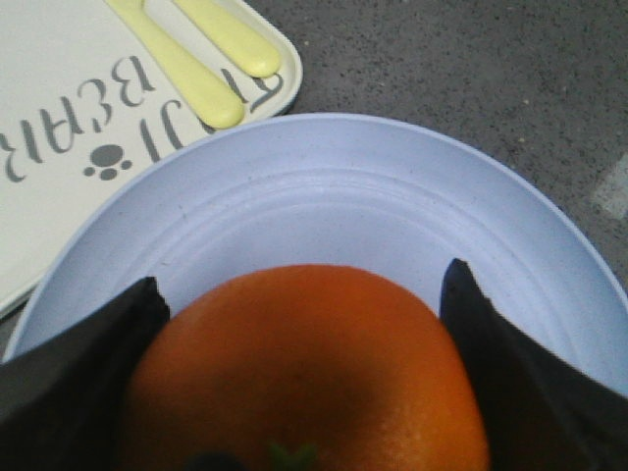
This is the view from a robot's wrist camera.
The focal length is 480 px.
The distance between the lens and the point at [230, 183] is 8.2 in.
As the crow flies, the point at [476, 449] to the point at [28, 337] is 5.8 in.
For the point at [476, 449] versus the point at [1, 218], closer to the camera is the point at [476, 449].
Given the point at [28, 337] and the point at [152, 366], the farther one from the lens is the point at [28, 337].
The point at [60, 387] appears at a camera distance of 2.8 in.
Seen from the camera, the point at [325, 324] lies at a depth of 3.4 in.
